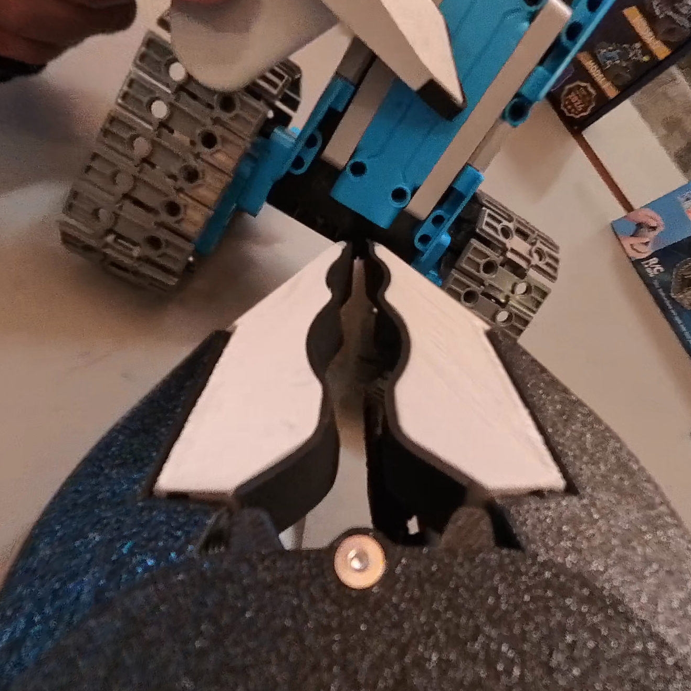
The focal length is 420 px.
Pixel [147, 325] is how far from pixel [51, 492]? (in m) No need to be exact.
Straight line: 0.06m.

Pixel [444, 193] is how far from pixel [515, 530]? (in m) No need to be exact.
Straight line: 0.10m.

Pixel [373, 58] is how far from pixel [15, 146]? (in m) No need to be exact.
Straight line: 0.14m.

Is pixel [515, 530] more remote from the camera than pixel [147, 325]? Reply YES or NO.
NO

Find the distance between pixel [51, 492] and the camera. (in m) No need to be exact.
Its depth is about 0.14m.

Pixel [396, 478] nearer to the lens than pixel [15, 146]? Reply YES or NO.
YES

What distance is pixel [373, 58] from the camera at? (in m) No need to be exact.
0.11m, roughly.

